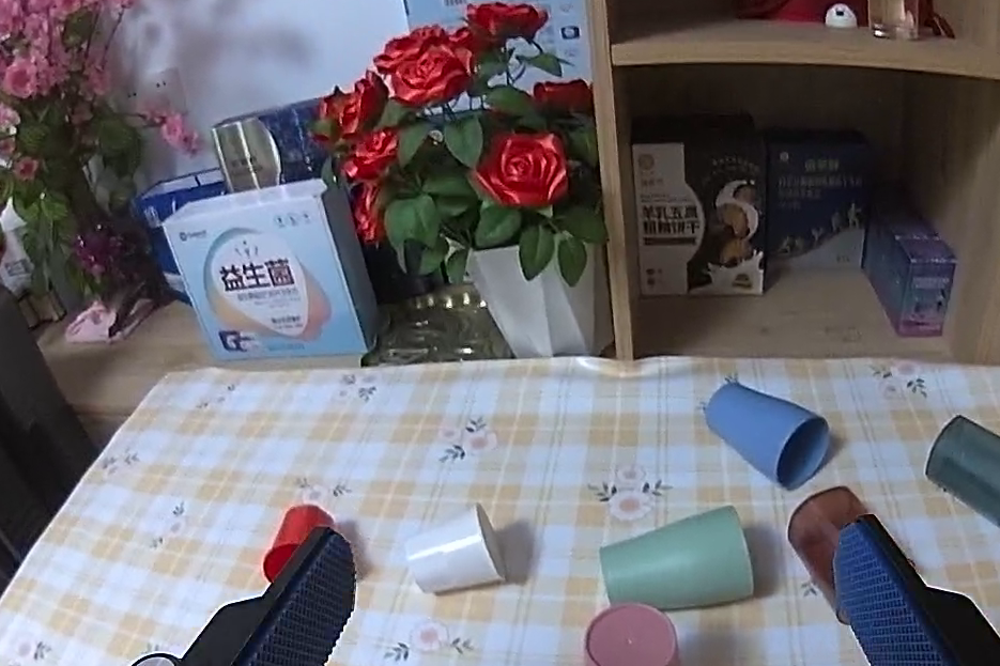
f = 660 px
Query: After rotating the picture a whole turn, is the blue cup at column 780, row 439 on the left or right of the white cup at column 452, row 555?
Result: right
Query: If I drag the blue cup at column 780, row 439 straight toward the white cup at column 452, row 555, which way does it move in the image, left or right?
Result: left
Query: Suppose the image is mirrored top-to-bottom; is the white cup at column 452, row 555 then positioned lower in it than the blue cup at column 780, row 439?
Result: no
